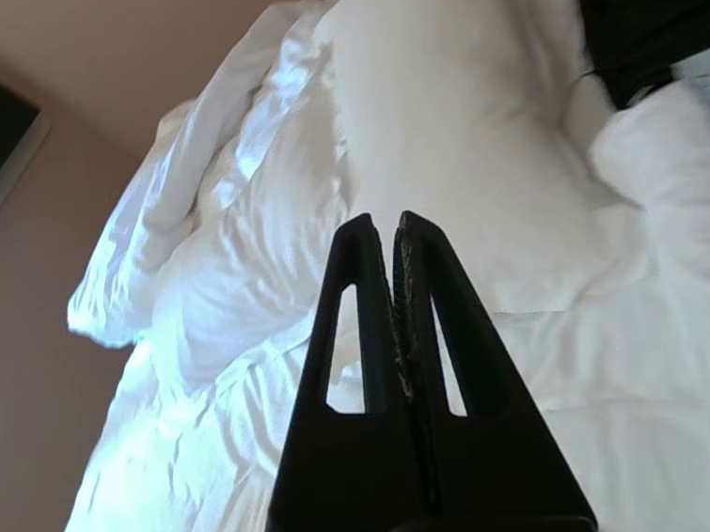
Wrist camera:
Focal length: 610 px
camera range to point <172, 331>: 1.25 m
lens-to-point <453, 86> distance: 0.85 m
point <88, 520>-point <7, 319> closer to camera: Point <88, 520>
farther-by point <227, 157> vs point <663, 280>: 1.01 m
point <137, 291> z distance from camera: 1.54 m
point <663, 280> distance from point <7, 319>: 2.45 m
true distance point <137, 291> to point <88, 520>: 0.54 m
